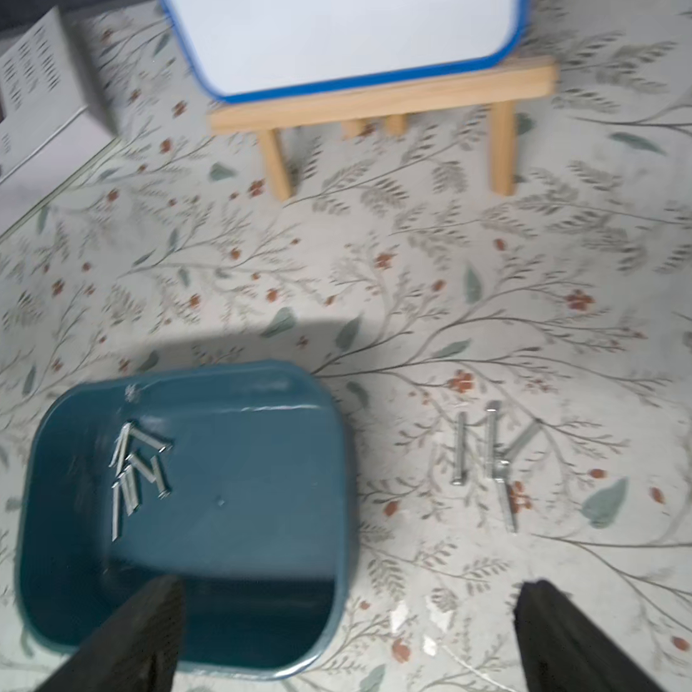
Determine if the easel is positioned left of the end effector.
No.

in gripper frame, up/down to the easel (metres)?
up by 0.114

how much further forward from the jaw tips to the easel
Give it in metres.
0.204

